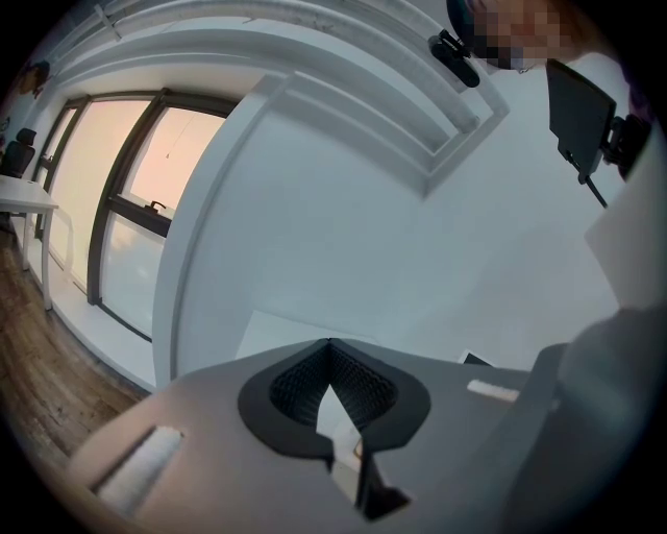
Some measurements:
How far is the spot at (237, 200) from me, looking through this camera?
A) 20.9 in
B) 12.1 in

A) 20.9 in

How far is the spot at (357, 307) from me, looking through this camera?
A) 52.0 in
B) 28.3 in

B) 28.3 in

How far is the spot at (397, 252) from me, looking through this camera?
A) 135.3 in
B) 49.1 in
C) 81.5 in
D) 29.6 in

D) 29.6 in

How far is the spot at (417, 177) from me, looking through this camera?
A) 68.6 in
B) 104.9 in
C) 44.9 in
D) 29.3 in

D) 29.3 in

